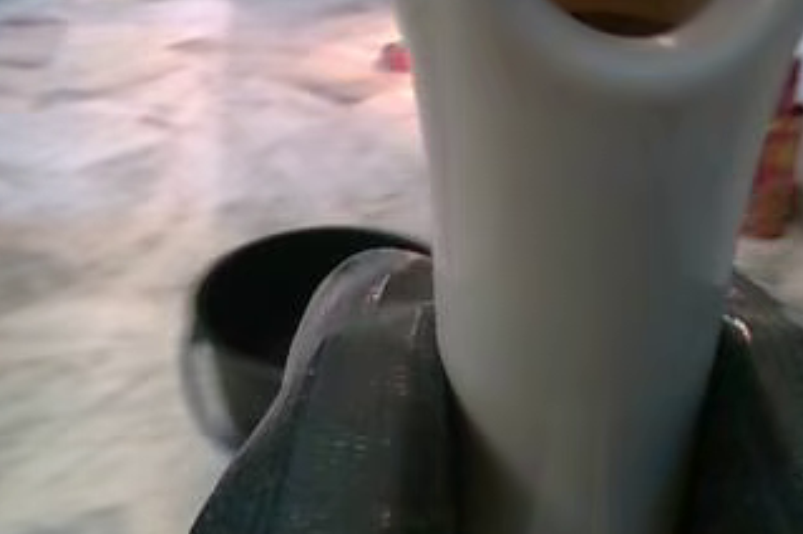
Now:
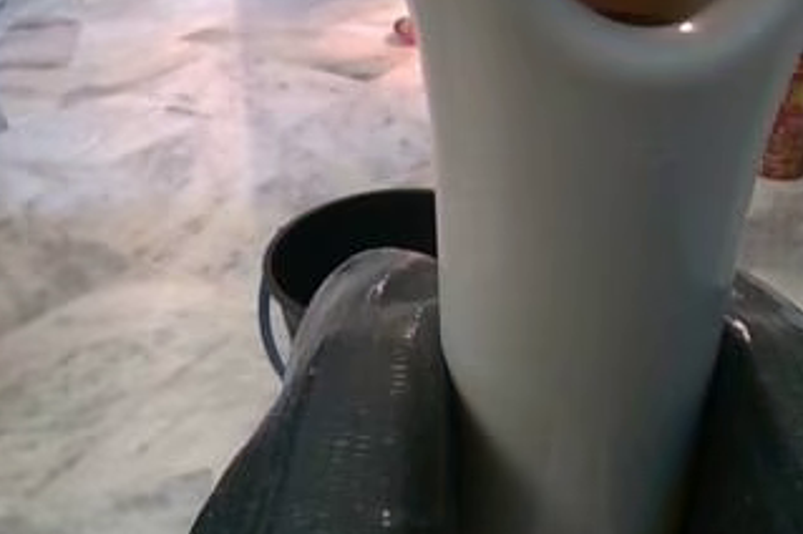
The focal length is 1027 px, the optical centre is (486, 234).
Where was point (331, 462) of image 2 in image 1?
on the gripper
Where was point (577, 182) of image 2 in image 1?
moved
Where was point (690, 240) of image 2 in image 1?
on the gripper
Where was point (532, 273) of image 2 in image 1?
moved
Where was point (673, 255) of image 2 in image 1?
on the gripper
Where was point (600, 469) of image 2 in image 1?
on the gripper
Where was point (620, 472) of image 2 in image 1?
on the gripper
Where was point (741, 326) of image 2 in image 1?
on the gripper
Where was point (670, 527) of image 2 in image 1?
on the gripper
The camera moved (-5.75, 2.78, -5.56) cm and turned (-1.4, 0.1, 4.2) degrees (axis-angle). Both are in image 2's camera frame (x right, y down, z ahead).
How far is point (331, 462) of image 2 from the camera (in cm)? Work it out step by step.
Match in image 1: it moves with the camera, so can't triangulate
Depth ≈ 6.5 cm
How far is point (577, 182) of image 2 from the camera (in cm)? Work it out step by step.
Match in image 1: it moved, so can't triangulate
Depth ≈ 6.2 cm
